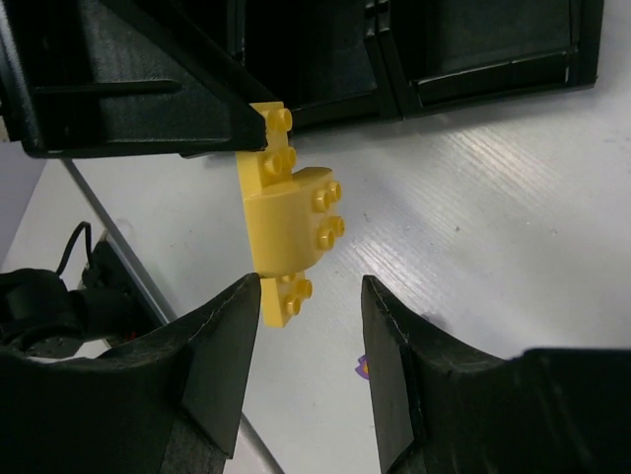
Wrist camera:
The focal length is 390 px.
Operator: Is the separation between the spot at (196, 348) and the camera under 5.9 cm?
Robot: No.
